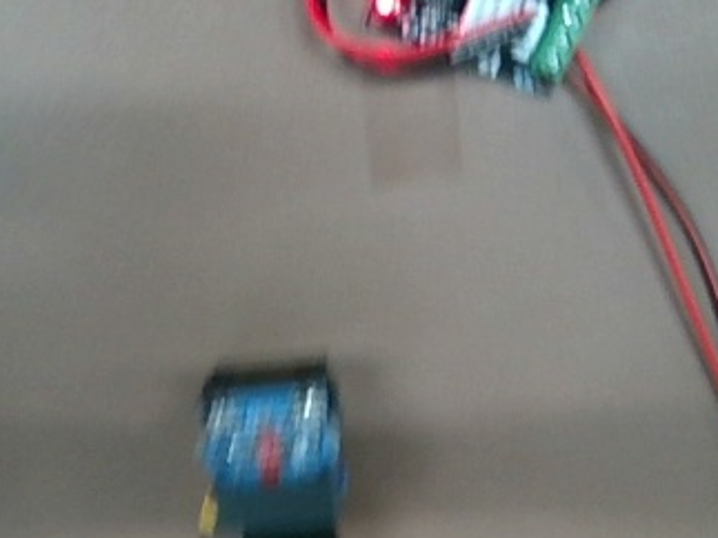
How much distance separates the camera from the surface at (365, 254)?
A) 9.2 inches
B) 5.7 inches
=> A
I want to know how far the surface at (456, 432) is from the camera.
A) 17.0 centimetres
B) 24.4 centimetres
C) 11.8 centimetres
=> B
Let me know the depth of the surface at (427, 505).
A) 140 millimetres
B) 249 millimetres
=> B
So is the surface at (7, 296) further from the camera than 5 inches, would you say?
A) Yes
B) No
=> A
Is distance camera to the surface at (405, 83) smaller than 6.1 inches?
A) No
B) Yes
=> A
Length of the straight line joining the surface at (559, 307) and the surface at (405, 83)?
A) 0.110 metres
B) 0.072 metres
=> B
